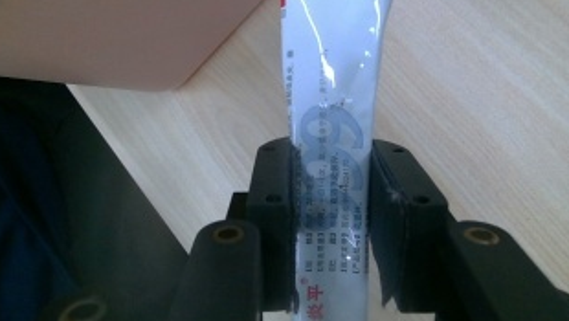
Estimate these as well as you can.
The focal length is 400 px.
[request] distance from camera to the spot at <142, 70> (centimeters)?
[reply] The camera depth at the spot at <142, 70> is 18.7 cm.
[request] How far is the spot at <268, 184> from where the picture was taken (centimeters)?
[reply] The z-distance from the camera to the spot at <268, 184> is 8.3 cm.
[request] Which is at a greater distance from the camera, the spot at <318, 142> or the spot at <432, 140>?
[reply] Of the spot at <318, 142> and the spot at <432, 140>, the one sitting further away is the spot at <432, 140>.
[request] Is the camera closer to the tube @ <338, 46> than to the spot at <274, 11>? Reply YES or NO.
[reply] YES.
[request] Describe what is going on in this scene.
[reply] A black two-jawed gripper is positioned around a slender, mostly white package printed with text. Below it is a pale wooden surface, with a pinkish-beige object at the upper left and a dark area beyond the table's edge.
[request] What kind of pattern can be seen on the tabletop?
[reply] The tabletop has a light wood-grain pattern.
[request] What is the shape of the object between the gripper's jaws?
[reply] It is long and narrow, like a slim strip.
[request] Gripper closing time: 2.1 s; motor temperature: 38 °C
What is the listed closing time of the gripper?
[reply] 2.1 s
